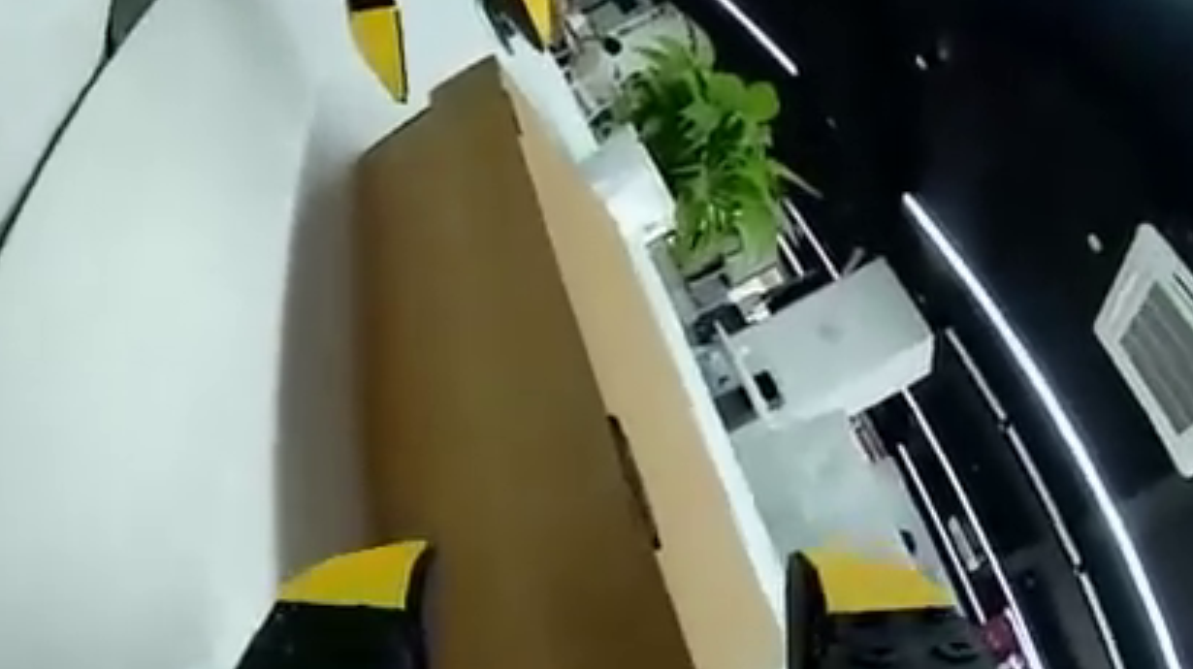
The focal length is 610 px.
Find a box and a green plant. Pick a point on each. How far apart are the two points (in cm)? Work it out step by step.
Box: at (533, 443), depth ≈ 17.5 cm
Green plant: at (702, 120), depth ≈ 81.5 cm
Gap in the image plane ≈ 31.3 cm
Depth gap = 81.5 - 17.5 = 64.0 cm
Distance = sqrt(gap in the image plane^2 + depth gap^2) = sqrt(31.3^2 + 64.0^2) = 71.2 cm
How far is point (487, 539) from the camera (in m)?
0.165
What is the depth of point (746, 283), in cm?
544.0
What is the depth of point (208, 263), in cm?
17.4
